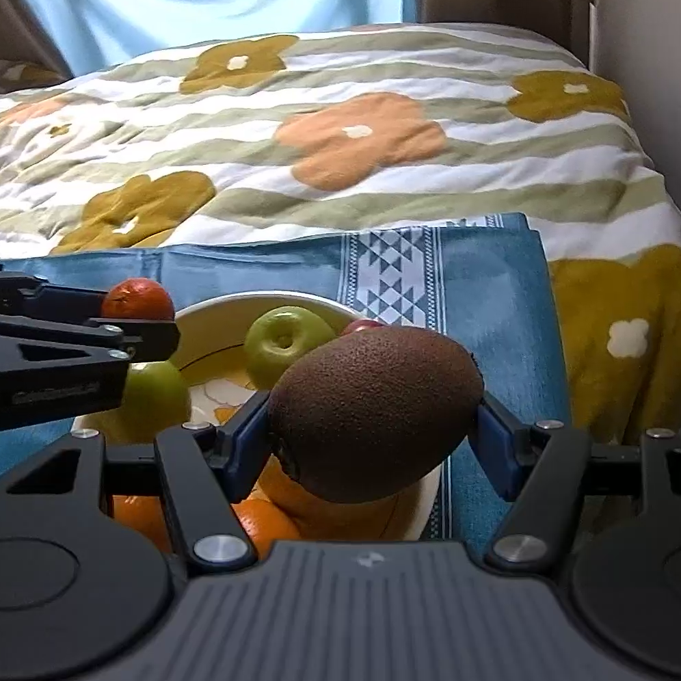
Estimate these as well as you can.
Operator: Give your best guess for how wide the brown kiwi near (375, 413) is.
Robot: 5.8 cm.
